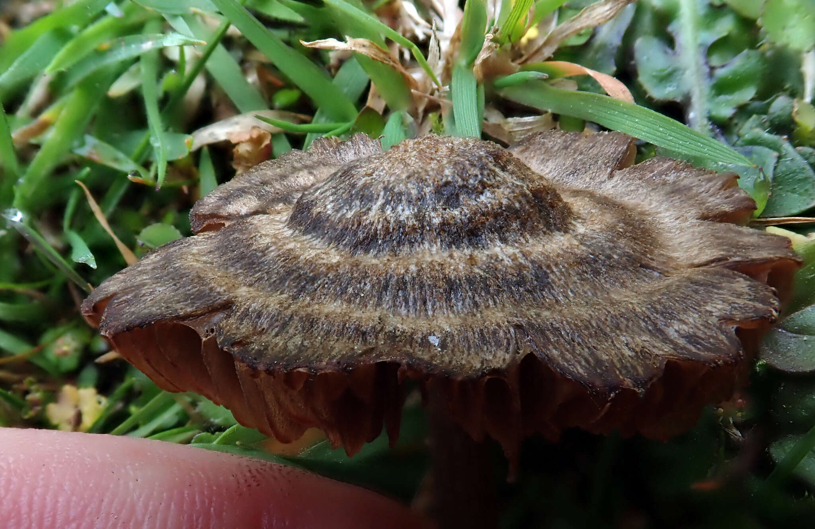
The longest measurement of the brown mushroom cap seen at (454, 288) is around 0.036 m.
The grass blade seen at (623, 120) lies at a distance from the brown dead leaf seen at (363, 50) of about 0.020 m.
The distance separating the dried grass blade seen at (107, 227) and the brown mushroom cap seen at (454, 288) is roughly 0.039 m.
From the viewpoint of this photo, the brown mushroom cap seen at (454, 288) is 0.038 m away.
